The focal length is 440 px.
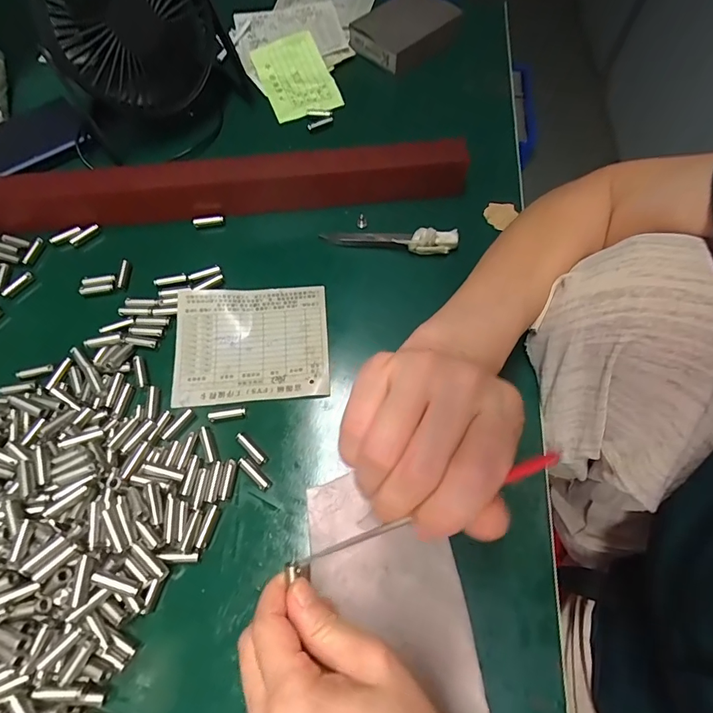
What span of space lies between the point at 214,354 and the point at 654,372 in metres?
0.268

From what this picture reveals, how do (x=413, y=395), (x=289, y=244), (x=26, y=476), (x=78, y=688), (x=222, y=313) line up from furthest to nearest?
(x=289, y=244) > (x=222, y=313) > (x=26, y=476) > (x=78, y=688) > (x=413, y=395)

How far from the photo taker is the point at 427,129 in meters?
0.414

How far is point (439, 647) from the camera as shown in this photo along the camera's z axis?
236 millimetres

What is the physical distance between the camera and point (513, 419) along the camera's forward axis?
0.164 m

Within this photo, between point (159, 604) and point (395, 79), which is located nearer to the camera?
point (159, 604)

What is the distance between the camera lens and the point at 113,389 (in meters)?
0.301

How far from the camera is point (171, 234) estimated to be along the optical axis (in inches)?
14.40

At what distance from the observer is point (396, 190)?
357 mm

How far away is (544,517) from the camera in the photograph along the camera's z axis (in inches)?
10.46

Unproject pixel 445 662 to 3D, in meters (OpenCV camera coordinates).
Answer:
(0.047, 0.163, 0.233)

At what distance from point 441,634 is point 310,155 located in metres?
0.330

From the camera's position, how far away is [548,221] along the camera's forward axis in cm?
28.0

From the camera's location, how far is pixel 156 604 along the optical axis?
0.823 feet

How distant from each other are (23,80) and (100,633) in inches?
18.84

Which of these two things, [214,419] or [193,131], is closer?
[214,419]

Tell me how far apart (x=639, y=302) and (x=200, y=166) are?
31.2 centimetres

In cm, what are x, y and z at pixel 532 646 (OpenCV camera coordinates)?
(9.5, 15.7, 23.7)

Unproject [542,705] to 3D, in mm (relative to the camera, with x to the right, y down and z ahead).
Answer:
(95, 179, 226)

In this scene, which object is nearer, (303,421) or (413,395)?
(413,395)

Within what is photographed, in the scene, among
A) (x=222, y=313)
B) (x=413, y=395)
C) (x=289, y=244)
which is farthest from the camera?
(x=289, y=244)

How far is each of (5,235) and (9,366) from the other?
11.6 cm

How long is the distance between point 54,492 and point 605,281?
1.075 feet
